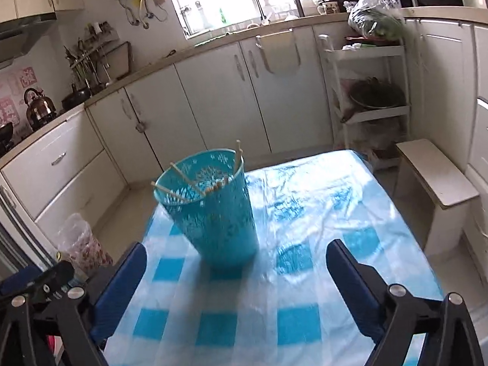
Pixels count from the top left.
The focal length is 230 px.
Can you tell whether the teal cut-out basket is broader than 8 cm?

Yes.

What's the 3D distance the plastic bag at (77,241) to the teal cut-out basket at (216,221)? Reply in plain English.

Around 96.0 cm.

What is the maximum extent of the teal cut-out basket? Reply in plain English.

Probably 18.6 cm.

